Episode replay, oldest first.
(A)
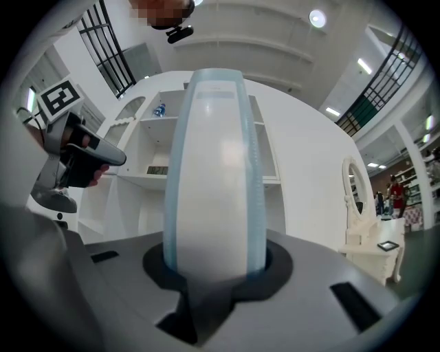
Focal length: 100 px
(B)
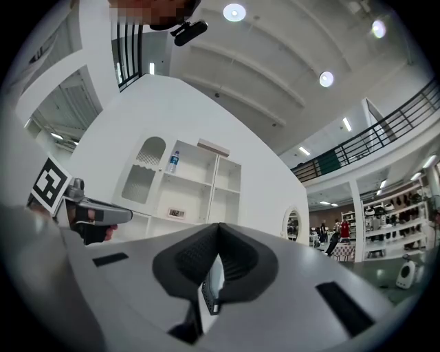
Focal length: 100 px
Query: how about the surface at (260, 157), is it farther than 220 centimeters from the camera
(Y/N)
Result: N
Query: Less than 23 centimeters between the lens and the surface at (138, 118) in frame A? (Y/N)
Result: N
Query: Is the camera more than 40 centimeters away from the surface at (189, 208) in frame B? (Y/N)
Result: Y
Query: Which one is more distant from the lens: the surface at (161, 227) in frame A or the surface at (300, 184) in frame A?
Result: surface at (300, 184) in frame A
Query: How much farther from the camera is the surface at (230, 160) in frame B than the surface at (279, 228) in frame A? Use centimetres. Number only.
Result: 66.4
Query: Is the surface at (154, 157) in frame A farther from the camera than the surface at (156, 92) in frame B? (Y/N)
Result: N
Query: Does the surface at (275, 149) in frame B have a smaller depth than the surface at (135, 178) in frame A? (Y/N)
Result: N
